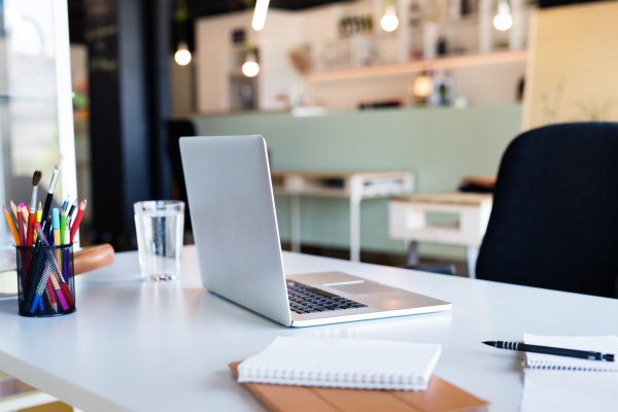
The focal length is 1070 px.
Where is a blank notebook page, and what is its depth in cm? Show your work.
Position in the image: (343, 364)
Edges: (240, 364), (436, 362)
Size in pixels = √((436 − 240)² + (364 − 362)²) = 196 px
Real size ≈ 20.9 cm
Distance = focal length × real size / size in pixels = 1070 × 20.9 / 196 = 114.1 cm
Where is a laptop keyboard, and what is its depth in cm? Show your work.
Position in the image: (316, 300)
Edges: (287, 295), (365, 307)
Size in pixels = √((365 − 287)² + (307 − 295)²) = 79 px
Real size ≈ 10.8 cm
Distance = focal length × real size / size in pixels = 1070 × 10.8 / 79 = 146.3 cm
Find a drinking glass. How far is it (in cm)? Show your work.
Position in the image: (160, 238)
Edges: (159, 200), (161, 280)
Size in pixels = √((161 − 159)² + (280 − 200)²) = 80 px
Real size ≈ 12.8 cm
Distance = focal length × real size / size in pixels = 1070 × 12.8 / 80 = 171.2 cm
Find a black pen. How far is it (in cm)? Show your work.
Position in the image: (552, 350)
Edges: (483, 342), (613, 357)
Size in pixels = √((613 − 483)² + (357 − 342)²) = 131 px
Real size ≈ 14.5 cm
Distance = focal length × real size / size in pixels = 1070 × 14.5 / 131 = 118.4 cm
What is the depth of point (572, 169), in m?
2.00
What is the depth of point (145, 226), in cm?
169.3
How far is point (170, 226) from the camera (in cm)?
170.6
